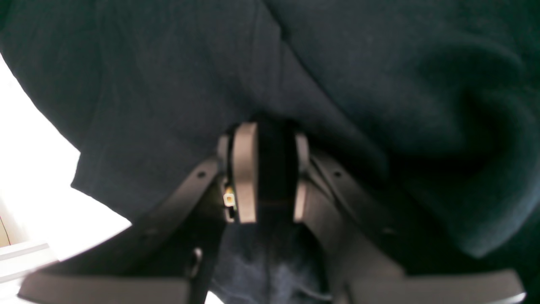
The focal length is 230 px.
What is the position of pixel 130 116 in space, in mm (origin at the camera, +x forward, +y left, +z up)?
(138, 84, 21)

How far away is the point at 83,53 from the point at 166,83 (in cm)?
6.9

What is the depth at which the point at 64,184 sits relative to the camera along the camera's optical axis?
0.659 ft

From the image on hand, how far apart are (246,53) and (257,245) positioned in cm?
9.5

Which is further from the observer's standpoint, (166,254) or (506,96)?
(506,96)

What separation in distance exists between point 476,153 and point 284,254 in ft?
0.291

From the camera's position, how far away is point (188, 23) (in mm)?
117

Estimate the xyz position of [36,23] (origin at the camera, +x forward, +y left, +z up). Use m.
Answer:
(0.152, 0.158, 0.087)

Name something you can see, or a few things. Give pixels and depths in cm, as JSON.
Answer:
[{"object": "t-shirt", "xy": [168, 84], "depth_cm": 12.7}]

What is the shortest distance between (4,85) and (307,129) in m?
0.296

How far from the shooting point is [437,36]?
3.29 inches

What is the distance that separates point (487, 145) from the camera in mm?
82

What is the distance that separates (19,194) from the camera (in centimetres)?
23.4

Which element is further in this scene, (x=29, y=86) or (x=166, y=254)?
(x=29, y=86)

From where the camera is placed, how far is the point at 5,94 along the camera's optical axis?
21.7cm

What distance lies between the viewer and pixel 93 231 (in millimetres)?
192

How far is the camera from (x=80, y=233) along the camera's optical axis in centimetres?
20.1

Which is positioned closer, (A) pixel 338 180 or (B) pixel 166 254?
(B) pixel 166 254
